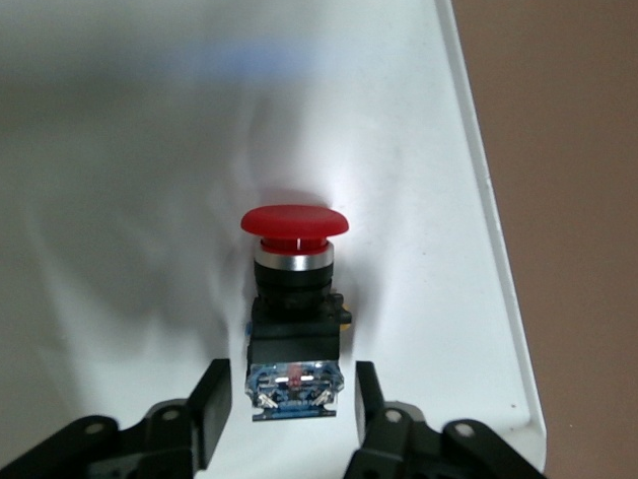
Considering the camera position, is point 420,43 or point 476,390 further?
point 476,390

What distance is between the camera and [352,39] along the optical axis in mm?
150

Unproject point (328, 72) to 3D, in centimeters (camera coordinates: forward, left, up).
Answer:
(15.1, -0.4, 6.4)

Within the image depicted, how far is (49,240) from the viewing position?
14.7 cm

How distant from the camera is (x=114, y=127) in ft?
0.473

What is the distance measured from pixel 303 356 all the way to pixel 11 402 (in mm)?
120

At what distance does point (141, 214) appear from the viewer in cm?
15.1

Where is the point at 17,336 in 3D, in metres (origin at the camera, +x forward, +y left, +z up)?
(0.152, 0.117, -0.038)

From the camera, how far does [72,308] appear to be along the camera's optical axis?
0.154 m

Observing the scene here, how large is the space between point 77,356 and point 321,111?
13.9 cm

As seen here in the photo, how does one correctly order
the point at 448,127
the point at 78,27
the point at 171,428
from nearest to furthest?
the point at 171,428 < the point at 78,27 < the point at 448,127

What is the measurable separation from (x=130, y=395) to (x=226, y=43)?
0.482 ft

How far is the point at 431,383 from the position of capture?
186 millimetres

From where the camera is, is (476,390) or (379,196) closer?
(379,196)

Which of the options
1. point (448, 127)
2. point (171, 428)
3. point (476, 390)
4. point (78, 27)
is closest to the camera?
point (171, 428)

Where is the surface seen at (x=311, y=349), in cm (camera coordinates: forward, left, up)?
(14.5, 0.3, -4.1)

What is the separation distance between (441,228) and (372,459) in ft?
0.348

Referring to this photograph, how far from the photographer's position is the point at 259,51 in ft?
0.480

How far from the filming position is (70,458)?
3.81 inches

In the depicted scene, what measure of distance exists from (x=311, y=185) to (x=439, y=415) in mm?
129

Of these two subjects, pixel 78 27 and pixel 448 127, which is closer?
pixel 78 27

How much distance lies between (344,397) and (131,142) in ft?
0.462

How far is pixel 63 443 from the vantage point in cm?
10.2
